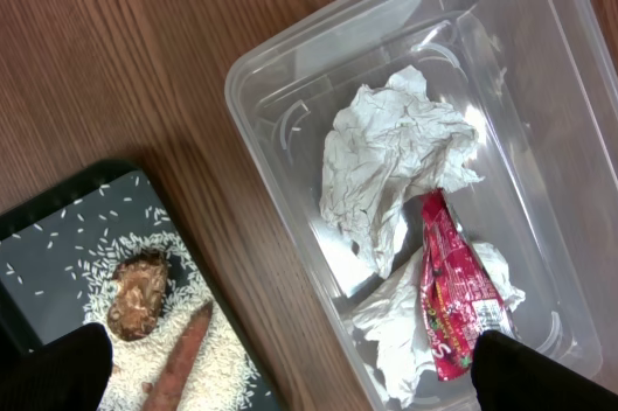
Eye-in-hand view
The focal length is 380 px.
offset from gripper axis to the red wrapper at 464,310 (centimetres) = 12 to the right / 11 down
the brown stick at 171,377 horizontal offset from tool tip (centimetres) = 9 to the left
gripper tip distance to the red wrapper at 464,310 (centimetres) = 22
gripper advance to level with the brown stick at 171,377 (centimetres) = 13
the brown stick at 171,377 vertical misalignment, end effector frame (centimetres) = 17 down
